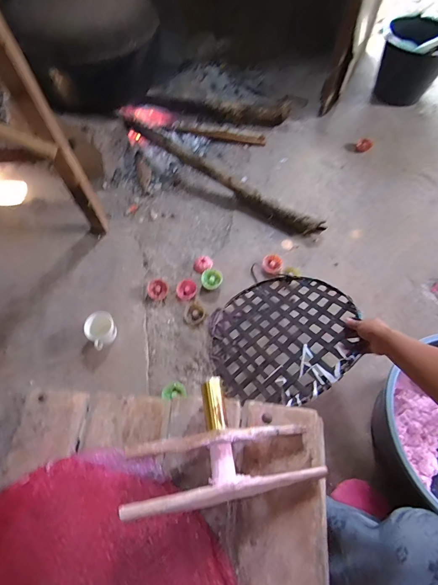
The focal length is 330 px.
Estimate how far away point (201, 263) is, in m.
1.047
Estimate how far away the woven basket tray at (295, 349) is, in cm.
84.8
